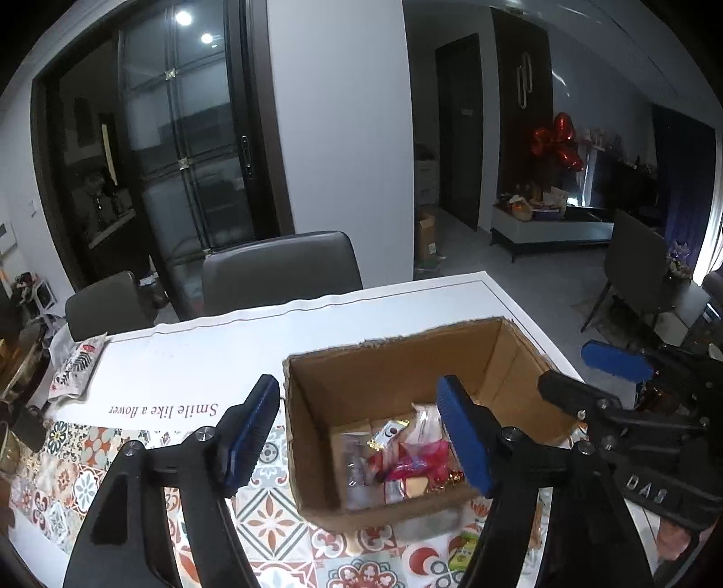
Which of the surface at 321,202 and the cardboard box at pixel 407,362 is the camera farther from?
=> surface at 321,202
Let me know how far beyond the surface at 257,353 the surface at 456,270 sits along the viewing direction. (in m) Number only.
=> 1.57
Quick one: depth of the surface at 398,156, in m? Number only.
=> 1.13
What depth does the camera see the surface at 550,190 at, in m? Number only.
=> 1.94
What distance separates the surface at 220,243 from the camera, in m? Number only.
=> 1.32
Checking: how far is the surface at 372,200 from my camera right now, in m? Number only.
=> 1.24
